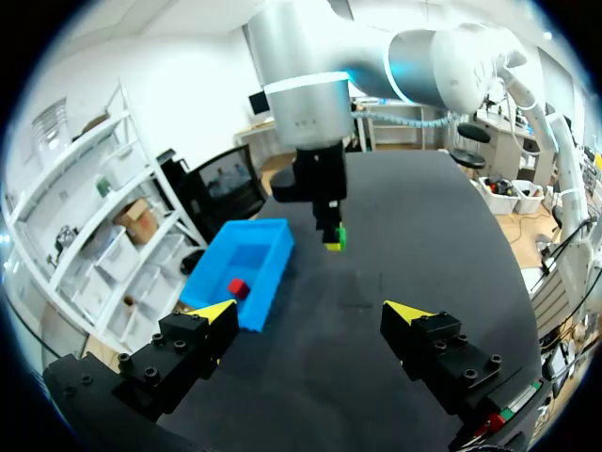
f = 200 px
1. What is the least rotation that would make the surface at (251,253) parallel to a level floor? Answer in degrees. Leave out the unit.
2
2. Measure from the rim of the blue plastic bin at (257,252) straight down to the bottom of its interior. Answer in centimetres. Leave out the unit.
6.7
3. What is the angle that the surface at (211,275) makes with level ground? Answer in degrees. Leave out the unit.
84
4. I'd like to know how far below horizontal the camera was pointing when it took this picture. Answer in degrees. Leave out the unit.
37
